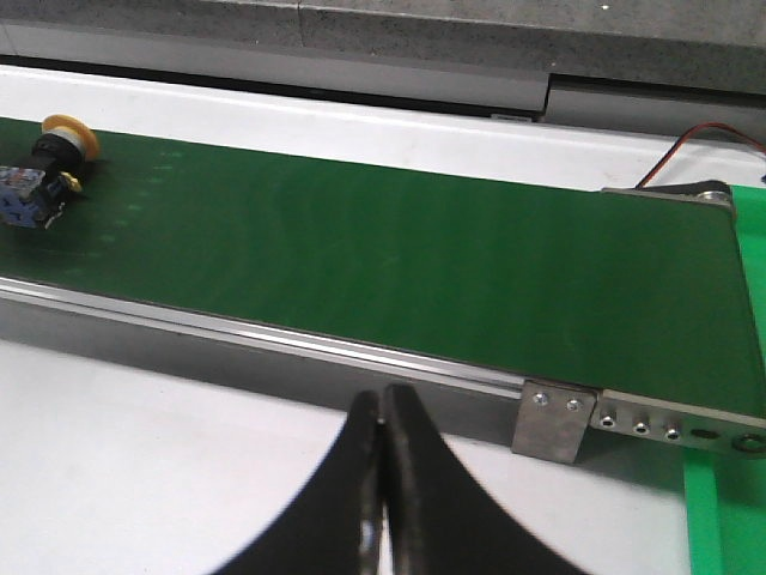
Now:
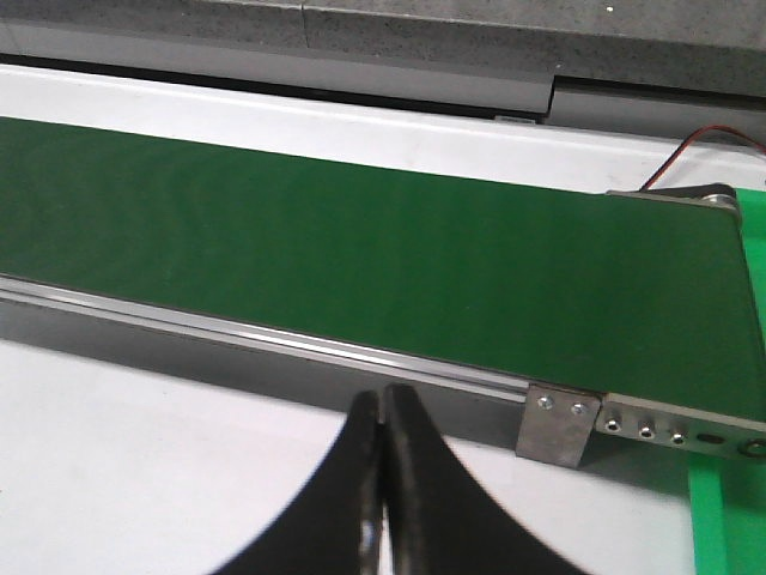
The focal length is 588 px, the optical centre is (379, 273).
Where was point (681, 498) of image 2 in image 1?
[676, 494]
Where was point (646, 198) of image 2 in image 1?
[642, 195]
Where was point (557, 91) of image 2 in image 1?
[552, 89]
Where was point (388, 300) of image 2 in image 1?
[385, 298]
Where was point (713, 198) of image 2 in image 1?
[708, 195]
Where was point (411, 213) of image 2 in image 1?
[408, 212]
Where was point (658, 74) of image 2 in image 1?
[654, 72]
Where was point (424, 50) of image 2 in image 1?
[420, 49]
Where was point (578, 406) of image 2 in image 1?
[574, 402]
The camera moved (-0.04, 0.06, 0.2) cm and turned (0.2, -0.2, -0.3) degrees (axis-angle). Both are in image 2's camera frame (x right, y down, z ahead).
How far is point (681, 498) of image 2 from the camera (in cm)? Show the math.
Same point in image 1: (676, 494)
Lens distortion: small
Corrected for the turn = (676, 494) rotated by (-0.2, 0.2, 0.3) degrees = (678, 498)
Disparity in x = 678 - 681 = -3 px, too small to triangulate
Depth by eye ≈ 30.8 cm
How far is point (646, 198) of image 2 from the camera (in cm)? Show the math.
Same point in image 1: (642, 195)
Lens distortion: small
Corrected for the turn = (642, 195) rotated by (-0.2, 0.2, 0.3) degrees = (645, 198)
Disparity in x = 645 - 646 = -1 px, too small to triangulate
Depth by eye ≈ 36.7 cm
